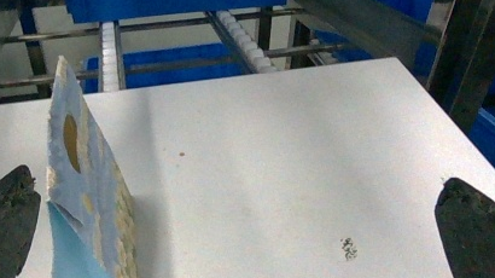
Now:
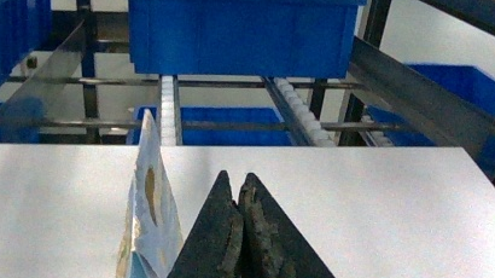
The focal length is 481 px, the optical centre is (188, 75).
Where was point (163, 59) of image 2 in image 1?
[101, 6]
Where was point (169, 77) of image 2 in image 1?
[109, 24]
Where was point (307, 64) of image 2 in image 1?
out of view
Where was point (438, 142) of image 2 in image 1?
[377, 55]
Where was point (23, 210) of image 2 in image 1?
out of view
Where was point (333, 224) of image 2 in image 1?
[275, 146]
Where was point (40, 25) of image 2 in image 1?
out of view
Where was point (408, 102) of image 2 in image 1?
[348, 20]
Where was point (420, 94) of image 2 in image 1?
[358, 11]
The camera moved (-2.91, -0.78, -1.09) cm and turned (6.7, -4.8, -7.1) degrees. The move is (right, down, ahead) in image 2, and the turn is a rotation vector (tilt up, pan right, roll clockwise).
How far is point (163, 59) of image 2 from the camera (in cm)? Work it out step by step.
Match in image 1: (101, 6)
Lens distortion: small
Corrected for the turn = (101, 6) rotated by (-6.7, 4.8, 7.1) degrees = (148, 56)
Parallax in x = 148 - 163 = -15 px
Pixels from centre = 148 - 188 = -40 px
Depth = (focal length * move right - pixels from centre * move ahead) / parallax = (481 * (-2.91) - (-40) * (-1.09)) / (-15) = (-1399.71 - 43.6) / (-15) = -1443.31 / (-15) = 96.2 cm
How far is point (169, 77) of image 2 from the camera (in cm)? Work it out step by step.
Match in image 1: (109, 24)
Lens distortion: small
Corrected for the turn = (109, 24) rotated by (-6.7, 4.8, 7.1) degrees = (154, 74)
Parallax in x = 154 - 169 = -15 px
Pixels from centre = 154 - 188 = -34 px
Depth = (focal length * move right - pixels from centre * move ahead) / parallax = (481 * (-2.91) - (-34) * (-1.09)) / (-15) = (-1399.71 - 37.06) / (-15) = -1436.77 / (-15) = 95.8 cm
